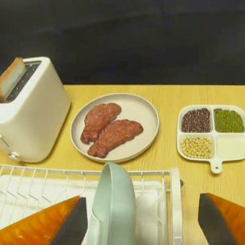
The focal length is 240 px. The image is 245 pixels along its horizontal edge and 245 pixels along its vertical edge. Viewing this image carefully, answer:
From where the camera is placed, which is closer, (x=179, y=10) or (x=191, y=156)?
(x=191, y=156)

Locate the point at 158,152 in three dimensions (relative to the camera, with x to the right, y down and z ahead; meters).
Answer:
(0.069, 0.069, 0.471)

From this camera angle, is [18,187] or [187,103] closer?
[18,187]

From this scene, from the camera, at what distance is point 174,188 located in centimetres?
30.5

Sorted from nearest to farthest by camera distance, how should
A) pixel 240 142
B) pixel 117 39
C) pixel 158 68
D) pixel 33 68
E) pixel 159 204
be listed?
pixel 159 204 < pixel 240 142 < pixel 33 68 < pixel 117 39 < pixel 158 68

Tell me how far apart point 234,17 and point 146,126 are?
380mm

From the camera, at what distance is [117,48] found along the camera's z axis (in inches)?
24.96

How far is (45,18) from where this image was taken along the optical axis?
56.7 centimetres

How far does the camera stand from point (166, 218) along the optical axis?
1.190 ft

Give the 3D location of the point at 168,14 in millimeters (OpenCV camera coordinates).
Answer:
(108, -300, 531)

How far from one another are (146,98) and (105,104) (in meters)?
0.100

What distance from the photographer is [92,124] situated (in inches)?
21.28

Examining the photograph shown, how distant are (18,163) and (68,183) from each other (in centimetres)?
14.4

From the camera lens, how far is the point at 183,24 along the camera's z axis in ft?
1.798

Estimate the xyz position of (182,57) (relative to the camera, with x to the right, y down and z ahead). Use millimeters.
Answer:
(164, -203, 633)

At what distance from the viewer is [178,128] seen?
0.482m

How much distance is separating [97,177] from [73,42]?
0.420 m

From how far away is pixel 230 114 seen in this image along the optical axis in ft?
1.584

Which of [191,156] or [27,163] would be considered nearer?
[191,156]

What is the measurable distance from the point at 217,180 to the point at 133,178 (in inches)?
5.96

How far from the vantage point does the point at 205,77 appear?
0.677m

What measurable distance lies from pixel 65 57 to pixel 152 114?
0.338m

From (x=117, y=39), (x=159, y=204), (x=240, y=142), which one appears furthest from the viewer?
(x=117, y=39)
